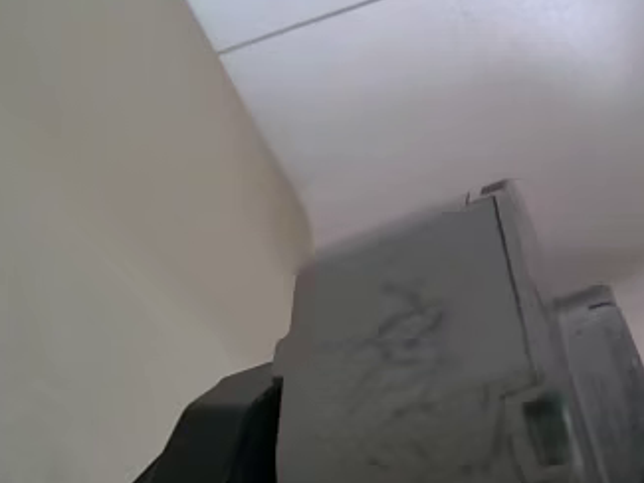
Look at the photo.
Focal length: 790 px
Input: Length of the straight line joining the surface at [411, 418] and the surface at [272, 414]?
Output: 1.7 centimetres.
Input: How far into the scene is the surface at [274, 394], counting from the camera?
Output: 8.7 centimetres.
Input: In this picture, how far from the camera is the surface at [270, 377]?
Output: 9.1 centimetres.
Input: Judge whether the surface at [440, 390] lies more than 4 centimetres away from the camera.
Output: Yes.
